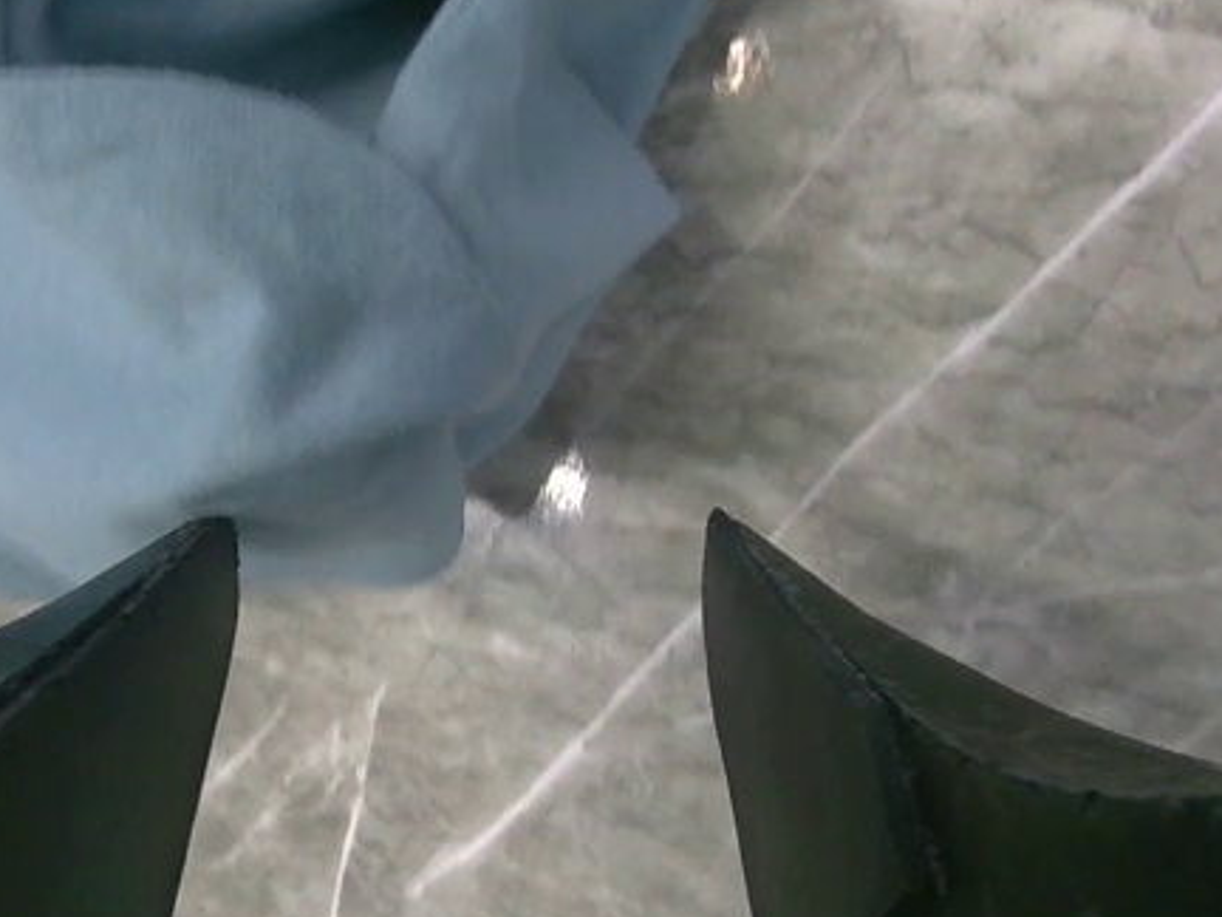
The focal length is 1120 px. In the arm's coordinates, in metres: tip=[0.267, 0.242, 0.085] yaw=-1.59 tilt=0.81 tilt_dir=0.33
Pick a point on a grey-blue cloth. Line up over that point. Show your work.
Grey-blue cloth: at (145, 108)
Where the gripper would land: (608, 458)
Error right in the image ~ -0.023 m
Error up in the image ~ 0.055 m
Image right, in the arm's axes = (cos(yaw), sin(yaw)) = (cos(-1.59), sin(-1.59)) = (-0.019, -1.000)
Image up, in the arm's axes = (-sin(yaw), cos(yaw)) = (1.000, -0.019)
Move = error right * image right + error up * image up = -0.023 * (-0.019, -1.000) + 0.055 * (1.000, -0.019) = (0.055, 0.022) m
Goal = tip + move = (0.267, 0.242) + (0.055, 0.022) = (0.322, 0.264) m
Distance to move = sqrt(0.055**2 + 0.022**2) = 0.059 m
Lined up before the move (within 0.02 m)? 0.059 >= 0.02, so no
